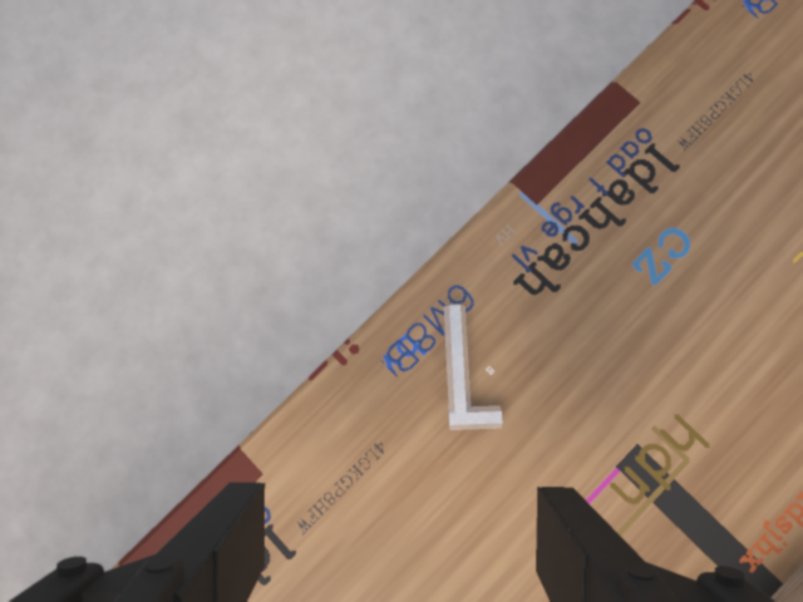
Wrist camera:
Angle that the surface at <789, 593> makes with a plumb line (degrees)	0
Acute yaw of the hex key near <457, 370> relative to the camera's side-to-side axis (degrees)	88
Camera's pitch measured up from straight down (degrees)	10
